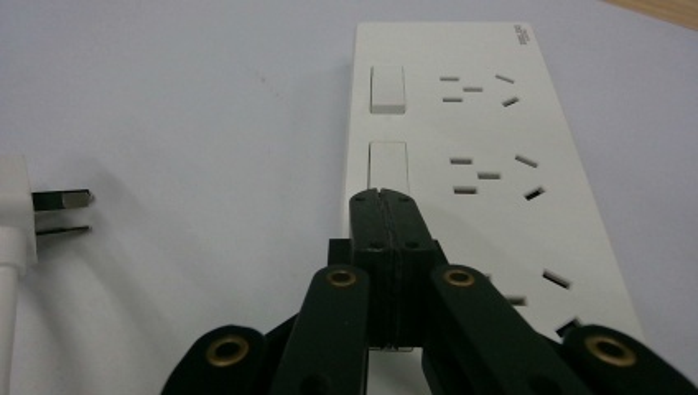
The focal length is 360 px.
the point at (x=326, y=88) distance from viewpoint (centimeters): 18.8
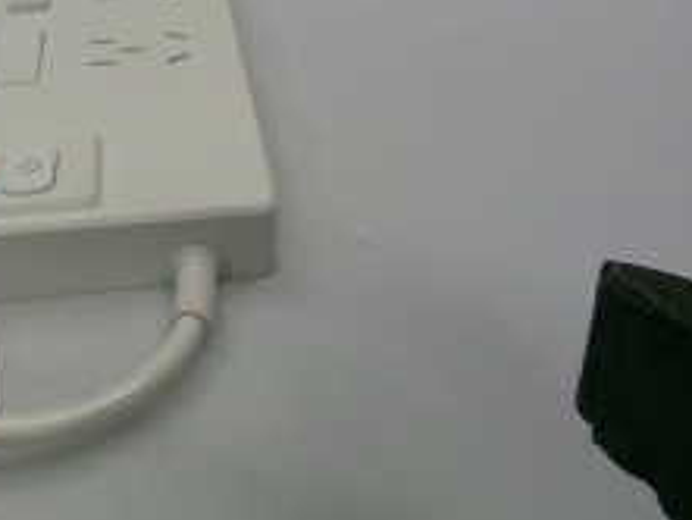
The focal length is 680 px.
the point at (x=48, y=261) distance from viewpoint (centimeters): 15.8
